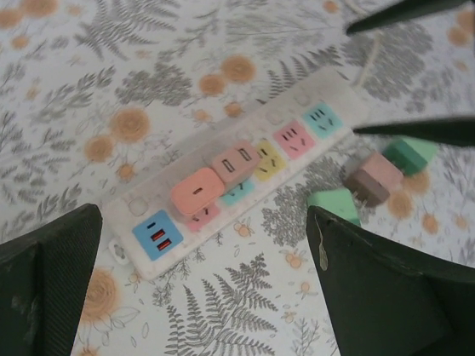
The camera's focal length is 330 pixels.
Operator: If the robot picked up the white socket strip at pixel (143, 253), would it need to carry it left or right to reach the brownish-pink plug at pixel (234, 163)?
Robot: right
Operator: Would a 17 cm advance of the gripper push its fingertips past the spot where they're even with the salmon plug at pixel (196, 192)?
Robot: Yes
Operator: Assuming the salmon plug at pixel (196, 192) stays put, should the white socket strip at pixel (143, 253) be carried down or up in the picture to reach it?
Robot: up
